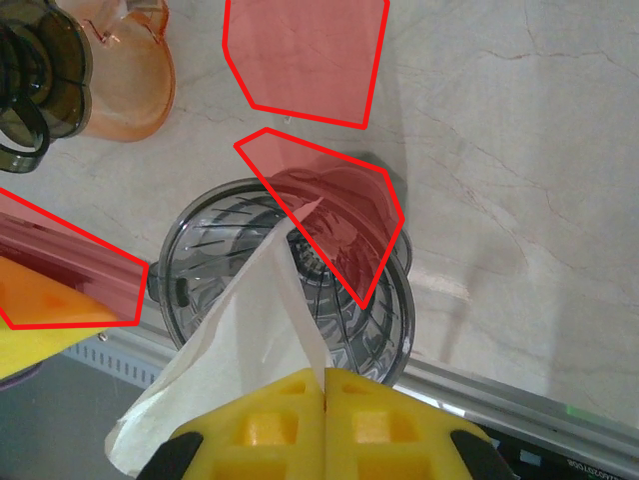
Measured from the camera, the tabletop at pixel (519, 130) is 260 millimetres away.
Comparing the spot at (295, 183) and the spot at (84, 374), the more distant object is the spot at (84, 374).
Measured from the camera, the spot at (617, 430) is 313 millimetres away.
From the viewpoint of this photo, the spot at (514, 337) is 309 millimetres away.
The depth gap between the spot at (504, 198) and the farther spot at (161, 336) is 132 millimetres.
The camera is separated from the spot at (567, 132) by 253 millimetres.
